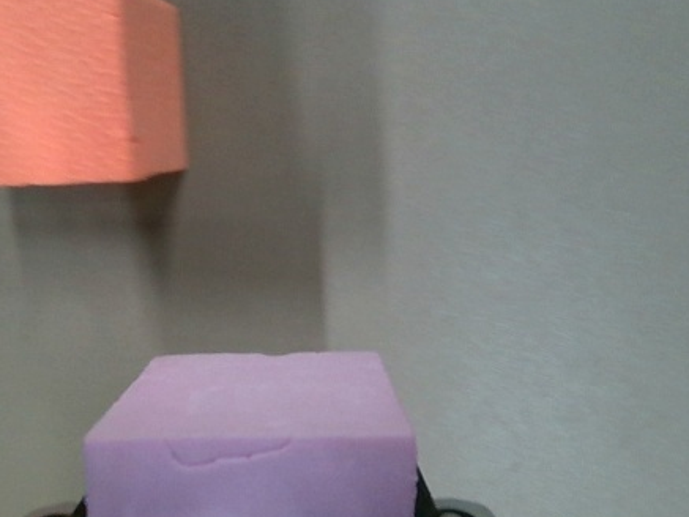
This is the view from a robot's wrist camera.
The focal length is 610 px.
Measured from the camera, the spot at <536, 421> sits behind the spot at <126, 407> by 13.0 cm.
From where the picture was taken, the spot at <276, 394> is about 12.8 cm away.
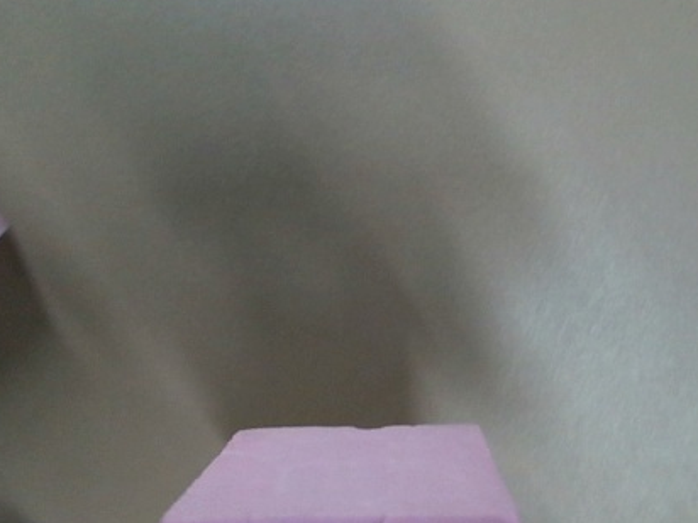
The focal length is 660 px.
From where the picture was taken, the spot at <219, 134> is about 23.5 cm away.
